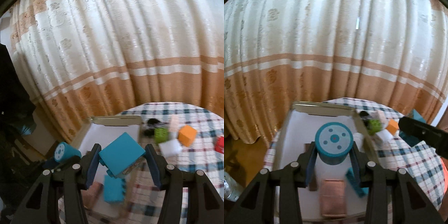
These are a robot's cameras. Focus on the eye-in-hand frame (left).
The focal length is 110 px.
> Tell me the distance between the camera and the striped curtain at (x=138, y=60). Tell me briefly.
About 39.9 cm.
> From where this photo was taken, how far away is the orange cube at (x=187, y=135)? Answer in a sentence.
That's 20.7 cm.
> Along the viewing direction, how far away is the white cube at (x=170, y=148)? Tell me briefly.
21.8 cm, roughly.
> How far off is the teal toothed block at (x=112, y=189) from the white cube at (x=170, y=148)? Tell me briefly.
Best guess: 16.5 cm.
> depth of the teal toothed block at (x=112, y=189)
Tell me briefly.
16.7 cm.
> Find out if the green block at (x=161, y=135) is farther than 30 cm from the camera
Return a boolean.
false
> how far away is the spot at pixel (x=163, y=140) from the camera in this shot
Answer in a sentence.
It's roughly 24.4 cm from the lens.
